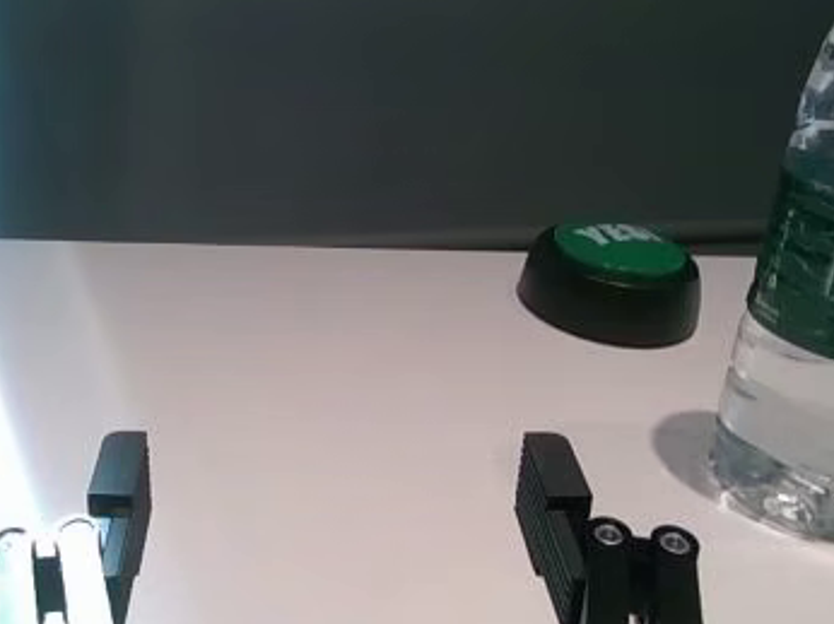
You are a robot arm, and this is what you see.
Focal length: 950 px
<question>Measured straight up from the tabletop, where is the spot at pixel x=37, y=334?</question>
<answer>0 cm.</answer>
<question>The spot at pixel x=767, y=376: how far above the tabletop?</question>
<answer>6 cm.</answer>
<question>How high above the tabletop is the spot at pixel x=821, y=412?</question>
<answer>5 cm.</answer>
